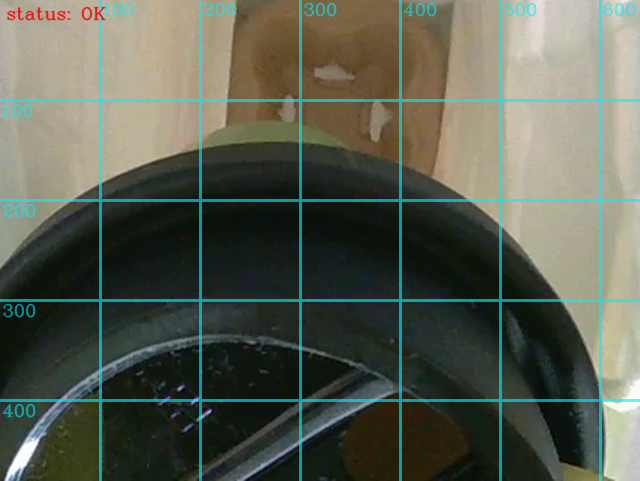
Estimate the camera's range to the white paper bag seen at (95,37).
approximately 0.198 meters
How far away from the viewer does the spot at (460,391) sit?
approximately 0.074 meters
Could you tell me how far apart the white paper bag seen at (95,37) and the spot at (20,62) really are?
approximately 0.043 meters
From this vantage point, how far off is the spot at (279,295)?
approximately 0.072 meters
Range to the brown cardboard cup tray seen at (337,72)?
approximately 0.374 meters
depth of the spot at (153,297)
approximately 0.073 meters
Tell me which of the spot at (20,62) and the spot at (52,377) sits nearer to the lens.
the spot at (52,377)
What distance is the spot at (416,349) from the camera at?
approximately 0.073 meters
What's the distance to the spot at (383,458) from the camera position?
approximately 0.084 meters
